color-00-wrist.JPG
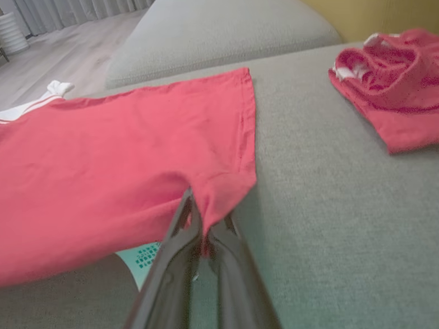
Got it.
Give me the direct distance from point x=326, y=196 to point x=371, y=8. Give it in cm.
50.7 centimeters
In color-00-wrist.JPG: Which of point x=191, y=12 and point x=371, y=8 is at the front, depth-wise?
point x=371, y=8
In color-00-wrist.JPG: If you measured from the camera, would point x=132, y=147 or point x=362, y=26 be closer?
point x=132, y=147
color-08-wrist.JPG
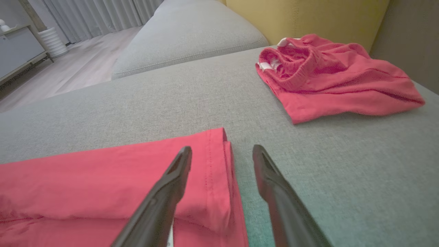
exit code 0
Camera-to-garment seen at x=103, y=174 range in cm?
16.6 centimeters
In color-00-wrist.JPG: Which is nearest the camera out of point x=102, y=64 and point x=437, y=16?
point x=437, y=16
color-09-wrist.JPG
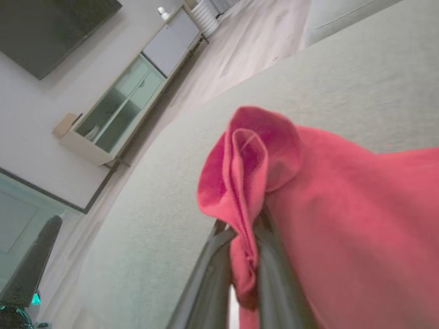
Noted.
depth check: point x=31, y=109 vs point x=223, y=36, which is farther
point x=223, y=36
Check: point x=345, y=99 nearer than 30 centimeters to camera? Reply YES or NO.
YES
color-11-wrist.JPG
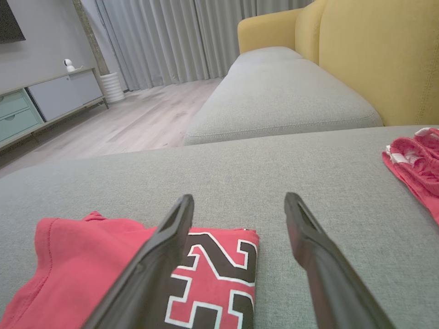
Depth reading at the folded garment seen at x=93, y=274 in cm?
18.0 centimeters
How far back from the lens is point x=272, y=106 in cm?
65.2 centimeters
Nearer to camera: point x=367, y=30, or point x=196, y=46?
point x=367, y=30
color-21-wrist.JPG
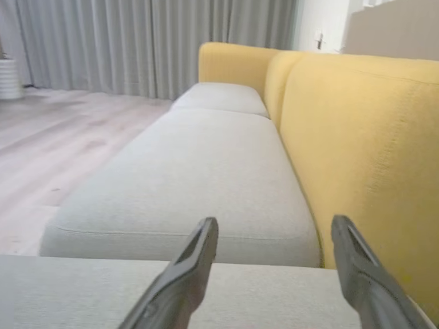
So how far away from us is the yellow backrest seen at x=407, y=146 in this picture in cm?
39.6 centimeters
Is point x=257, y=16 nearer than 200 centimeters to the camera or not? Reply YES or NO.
NO
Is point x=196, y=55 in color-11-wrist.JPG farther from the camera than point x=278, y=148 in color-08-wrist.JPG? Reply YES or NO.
YES
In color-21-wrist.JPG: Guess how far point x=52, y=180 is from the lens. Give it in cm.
151.1 centimeters
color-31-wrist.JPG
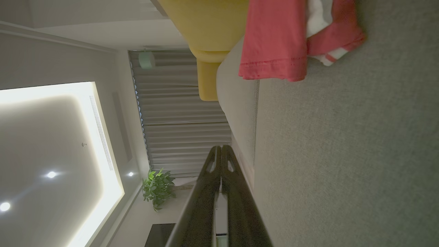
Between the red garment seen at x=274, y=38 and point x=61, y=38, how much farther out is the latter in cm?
180.4 centimeters
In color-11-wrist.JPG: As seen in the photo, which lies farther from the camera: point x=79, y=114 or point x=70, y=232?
point x=79, y=114
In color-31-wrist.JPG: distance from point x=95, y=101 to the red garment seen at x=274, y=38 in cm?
320.1 centimeters
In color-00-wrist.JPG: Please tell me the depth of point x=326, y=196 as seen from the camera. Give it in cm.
20.6 centimeters
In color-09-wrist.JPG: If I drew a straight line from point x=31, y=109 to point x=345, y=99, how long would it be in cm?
237.0 centimeters
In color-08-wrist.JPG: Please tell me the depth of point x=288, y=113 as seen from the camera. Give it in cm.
18.8 centimeters
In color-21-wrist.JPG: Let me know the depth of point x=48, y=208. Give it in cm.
128.0 centimeters
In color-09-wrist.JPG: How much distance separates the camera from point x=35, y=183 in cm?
184.6 centimeters
